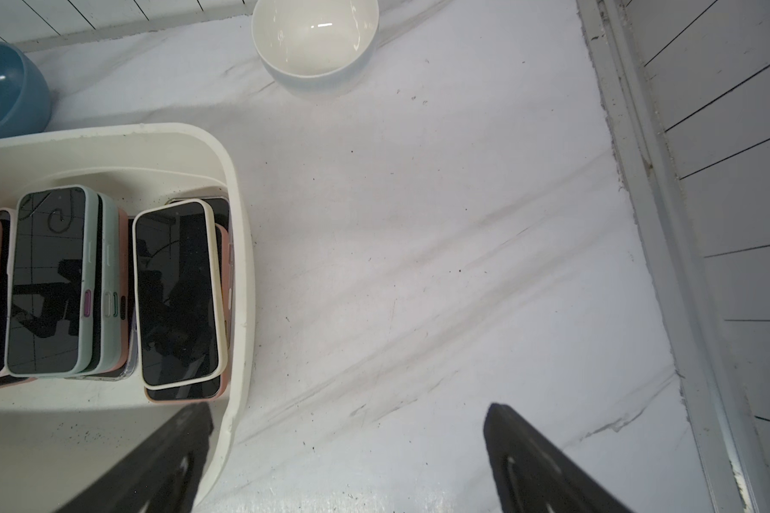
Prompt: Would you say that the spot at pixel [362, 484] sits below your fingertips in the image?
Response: yes

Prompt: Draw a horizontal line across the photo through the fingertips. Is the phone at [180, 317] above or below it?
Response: above

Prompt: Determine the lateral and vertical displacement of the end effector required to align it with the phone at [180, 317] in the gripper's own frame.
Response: left 14.7 cm, down 6.7 cm

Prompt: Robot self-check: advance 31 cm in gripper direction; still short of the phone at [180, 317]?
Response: no

